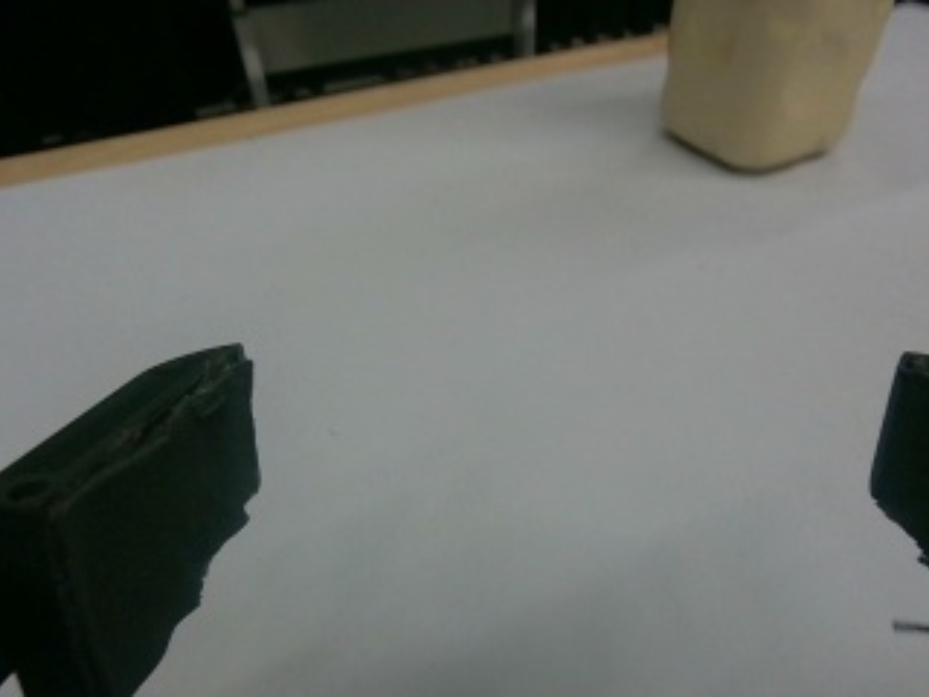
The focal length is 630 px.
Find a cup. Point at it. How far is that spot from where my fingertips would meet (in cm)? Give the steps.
Where the fingertips would meet: at (558, 391), depth ≈ 11.4 cm
Cup: at (770, 79), depth ≈ 29.4 cm
Ahead = object depth - fingertip depth = 29.4 - 11.4 = 18.0 cm
Right of the fingertips ≈ 11.5 cm
Down from the fingertips ≈ -13.4 cm
Distance = sqrt(ahead^2 + right^2 + down^2) = sqrt(18.0^2 + 11.5^2 + (-13.4)^2) = 25.2 cm
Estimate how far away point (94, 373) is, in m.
0.22
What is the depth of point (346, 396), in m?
0.21
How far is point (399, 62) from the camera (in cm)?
171.7
